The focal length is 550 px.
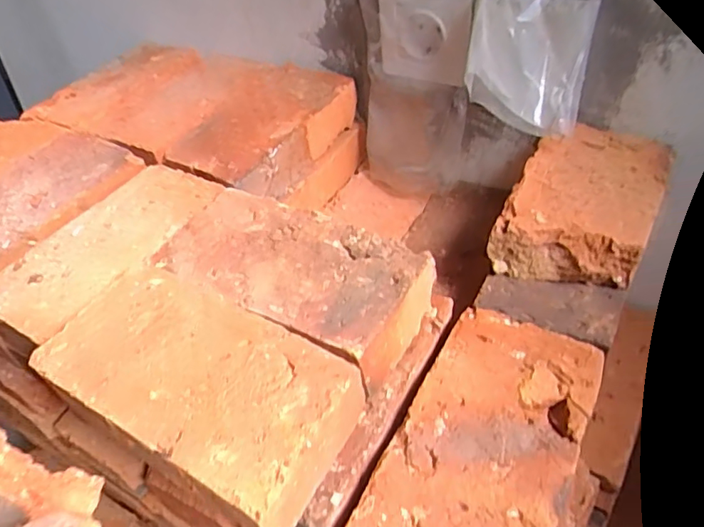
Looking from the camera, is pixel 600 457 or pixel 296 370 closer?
pixel 296 370

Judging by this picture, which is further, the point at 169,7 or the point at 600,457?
the point at 169,7

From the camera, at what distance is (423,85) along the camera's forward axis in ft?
1.65

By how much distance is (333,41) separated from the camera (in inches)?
21.05

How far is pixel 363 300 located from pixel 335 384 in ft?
0.20

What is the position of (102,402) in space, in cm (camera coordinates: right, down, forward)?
(-14.1, 7.8, 31.1)

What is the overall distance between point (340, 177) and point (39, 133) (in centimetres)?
29.2

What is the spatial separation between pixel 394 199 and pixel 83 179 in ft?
0.94

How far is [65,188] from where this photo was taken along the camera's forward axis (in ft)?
1.51

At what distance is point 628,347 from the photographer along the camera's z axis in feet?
1.73

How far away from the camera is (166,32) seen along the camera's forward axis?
2.215ft

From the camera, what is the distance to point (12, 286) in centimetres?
39.8

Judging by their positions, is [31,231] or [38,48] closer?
[31,231]

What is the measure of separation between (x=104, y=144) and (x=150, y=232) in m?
0.13

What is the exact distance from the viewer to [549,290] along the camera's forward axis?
40.8 cm

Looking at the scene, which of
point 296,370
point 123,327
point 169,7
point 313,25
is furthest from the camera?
point 169,7

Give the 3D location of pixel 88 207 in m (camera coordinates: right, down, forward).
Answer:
(-0.217, -0.046, 0.453)

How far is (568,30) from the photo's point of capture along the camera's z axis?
0.41m

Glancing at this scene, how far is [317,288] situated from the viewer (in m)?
0.35

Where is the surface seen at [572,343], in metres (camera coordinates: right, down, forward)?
(0.148, 0.054, 0.371)

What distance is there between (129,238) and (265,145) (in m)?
0.14

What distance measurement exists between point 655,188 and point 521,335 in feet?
0.49

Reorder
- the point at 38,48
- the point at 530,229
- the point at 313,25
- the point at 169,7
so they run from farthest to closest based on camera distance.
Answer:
the point at 38,48
the point at 169,7
the point at 313,25
the point at 530,229
